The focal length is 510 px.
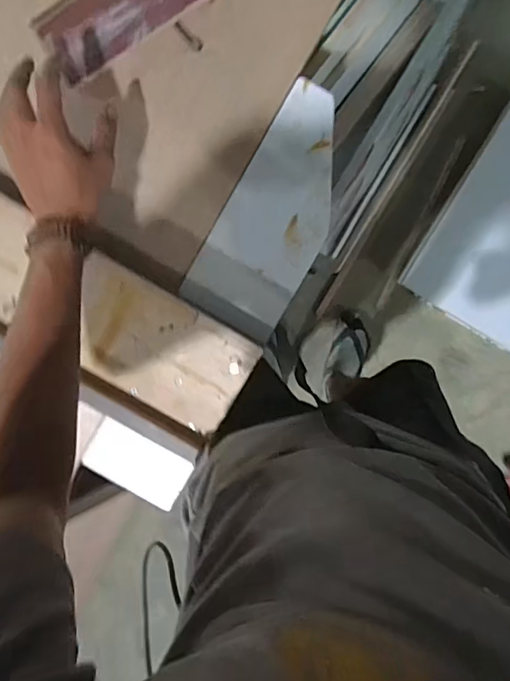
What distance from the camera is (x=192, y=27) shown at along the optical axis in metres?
0.543

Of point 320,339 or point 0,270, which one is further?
point 320,339

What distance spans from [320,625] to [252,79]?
54.4 cm

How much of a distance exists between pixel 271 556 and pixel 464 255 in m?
1.303

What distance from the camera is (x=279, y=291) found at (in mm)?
590

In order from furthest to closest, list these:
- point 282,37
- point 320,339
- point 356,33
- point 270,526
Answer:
point 320,339, point 356,33, point 282,37, point 270,526

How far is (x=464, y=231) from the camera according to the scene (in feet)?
4.690

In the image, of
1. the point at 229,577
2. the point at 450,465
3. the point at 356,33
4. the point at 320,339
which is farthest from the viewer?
the point at 320,339

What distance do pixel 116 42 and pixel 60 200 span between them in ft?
0.733

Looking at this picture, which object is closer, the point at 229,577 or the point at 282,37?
the point at 229,577

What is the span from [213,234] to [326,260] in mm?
897

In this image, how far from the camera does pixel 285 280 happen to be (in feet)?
1.928

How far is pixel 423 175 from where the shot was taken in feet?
4.554

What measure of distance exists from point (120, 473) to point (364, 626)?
45.9 centimetres

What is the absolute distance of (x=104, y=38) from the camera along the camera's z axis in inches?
20.94

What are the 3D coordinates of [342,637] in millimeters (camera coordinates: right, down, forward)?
(38, 126, 228)

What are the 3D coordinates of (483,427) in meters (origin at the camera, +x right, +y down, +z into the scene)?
(0.706, 0.263, 1.593)

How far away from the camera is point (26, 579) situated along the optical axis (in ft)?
0.821

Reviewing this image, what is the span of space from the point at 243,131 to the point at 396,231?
92.3 centimetres

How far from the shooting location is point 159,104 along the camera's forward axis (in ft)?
1.832

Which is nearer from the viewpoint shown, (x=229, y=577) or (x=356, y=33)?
(x=229, y=577)

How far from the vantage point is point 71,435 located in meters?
0.407

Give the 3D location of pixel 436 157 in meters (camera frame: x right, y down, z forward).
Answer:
(0.517, -0.520, 1.407)
